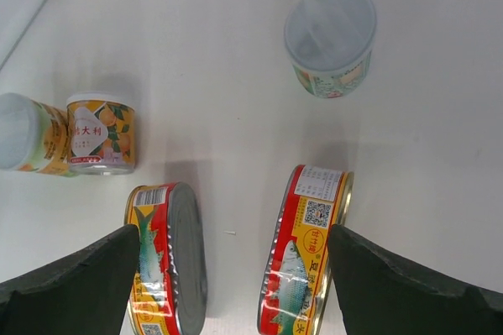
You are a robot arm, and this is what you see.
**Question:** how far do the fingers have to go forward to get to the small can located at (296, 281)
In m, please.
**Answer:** The small can located at (296, 281): 0.017 m.

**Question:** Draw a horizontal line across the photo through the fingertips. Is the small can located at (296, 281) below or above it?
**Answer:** In the photo, the small can located at (296, 281) is below the fingertips.

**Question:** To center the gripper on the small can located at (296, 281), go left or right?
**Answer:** Confirmed: right.

